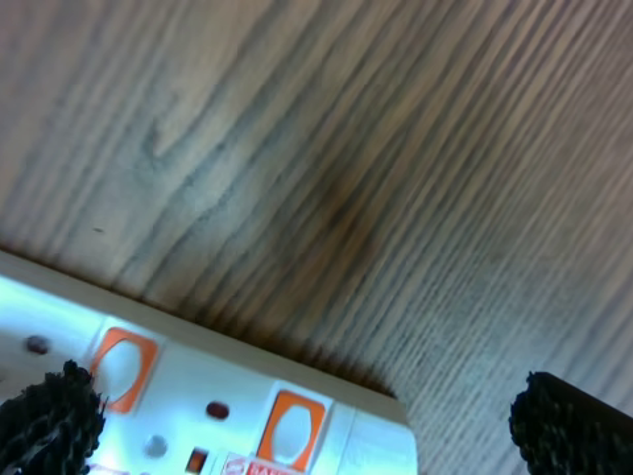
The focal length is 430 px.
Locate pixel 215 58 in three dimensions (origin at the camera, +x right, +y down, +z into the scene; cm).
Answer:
(-3.2, -5.7, 13.5)

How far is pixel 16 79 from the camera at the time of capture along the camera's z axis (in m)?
0.134

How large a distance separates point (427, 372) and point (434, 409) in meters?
0.014

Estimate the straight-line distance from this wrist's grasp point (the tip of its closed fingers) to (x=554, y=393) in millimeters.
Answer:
48

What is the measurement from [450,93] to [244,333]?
105 mm

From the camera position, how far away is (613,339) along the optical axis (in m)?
0.153

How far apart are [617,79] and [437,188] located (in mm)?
70

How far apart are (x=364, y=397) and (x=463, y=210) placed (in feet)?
0.231

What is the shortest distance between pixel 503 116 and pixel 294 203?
0.246 feet

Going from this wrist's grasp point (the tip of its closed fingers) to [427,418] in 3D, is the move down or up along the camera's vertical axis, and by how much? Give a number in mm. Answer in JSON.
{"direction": "down", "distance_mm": 31}

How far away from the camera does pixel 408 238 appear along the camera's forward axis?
14.5cm

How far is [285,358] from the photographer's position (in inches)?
5.71

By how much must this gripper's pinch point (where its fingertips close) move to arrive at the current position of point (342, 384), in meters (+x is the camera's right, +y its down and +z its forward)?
(0.008, 0.014, 0.047)

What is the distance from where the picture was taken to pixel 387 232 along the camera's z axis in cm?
14.4

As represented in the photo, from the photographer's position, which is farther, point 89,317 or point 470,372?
point 470,372

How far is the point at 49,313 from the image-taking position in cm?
12.3

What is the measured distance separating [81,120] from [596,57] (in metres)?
0.169

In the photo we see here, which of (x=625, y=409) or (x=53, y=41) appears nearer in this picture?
(x=53, y=41)

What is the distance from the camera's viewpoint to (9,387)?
103 mm

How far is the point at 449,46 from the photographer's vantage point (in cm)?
13.7

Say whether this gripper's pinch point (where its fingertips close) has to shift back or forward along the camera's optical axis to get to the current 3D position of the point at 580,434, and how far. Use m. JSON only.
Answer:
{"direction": "back", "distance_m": 0.019}

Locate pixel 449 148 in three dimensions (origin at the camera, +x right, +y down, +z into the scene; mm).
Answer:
(44, -30, 142)

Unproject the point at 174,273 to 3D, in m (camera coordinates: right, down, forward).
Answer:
(-0.047, 0.012, 0.143)

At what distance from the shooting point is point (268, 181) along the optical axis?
0.462 feet

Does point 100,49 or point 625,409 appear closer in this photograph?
point 100,49
